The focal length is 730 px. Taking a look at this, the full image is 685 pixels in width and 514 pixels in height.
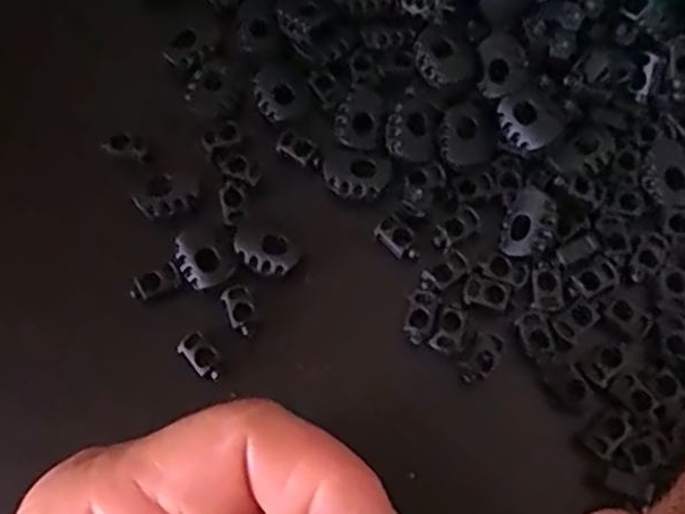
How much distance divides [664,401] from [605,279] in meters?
0.039

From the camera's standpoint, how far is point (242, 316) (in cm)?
22.2

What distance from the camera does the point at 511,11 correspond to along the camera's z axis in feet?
0.775

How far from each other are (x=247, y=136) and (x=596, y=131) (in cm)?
11.1

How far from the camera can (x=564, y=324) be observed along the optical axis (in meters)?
0.218

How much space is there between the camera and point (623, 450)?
206 millimetres

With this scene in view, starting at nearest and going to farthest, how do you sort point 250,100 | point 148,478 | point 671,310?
1. point 148,478
2. point 671,310
3. point 250,100

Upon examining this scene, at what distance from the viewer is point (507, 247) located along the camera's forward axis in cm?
22.3

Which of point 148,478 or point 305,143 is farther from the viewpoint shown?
point 305,143

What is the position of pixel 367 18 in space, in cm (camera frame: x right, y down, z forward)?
(0.8, -7.9, 24.4)

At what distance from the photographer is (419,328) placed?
219 mm

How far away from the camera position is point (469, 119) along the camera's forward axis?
236 millimetres

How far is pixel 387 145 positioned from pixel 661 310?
0.316 ft

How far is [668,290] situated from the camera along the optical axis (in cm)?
22.1

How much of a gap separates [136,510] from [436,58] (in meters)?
0.163

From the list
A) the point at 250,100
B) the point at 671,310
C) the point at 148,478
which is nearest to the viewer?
the point at 148,478

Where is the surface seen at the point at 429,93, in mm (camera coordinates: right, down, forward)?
(28, -53, 238)

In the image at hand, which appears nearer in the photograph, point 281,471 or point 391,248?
point 281,471

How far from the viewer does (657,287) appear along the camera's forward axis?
0.221 meters

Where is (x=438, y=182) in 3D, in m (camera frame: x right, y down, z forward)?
(0.030, -0.023, 0.233)

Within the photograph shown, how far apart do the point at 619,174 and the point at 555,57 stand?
0.138ft

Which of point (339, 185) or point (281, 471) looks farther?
point (339, 185)

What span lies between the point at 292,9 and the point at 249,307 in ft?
0.324
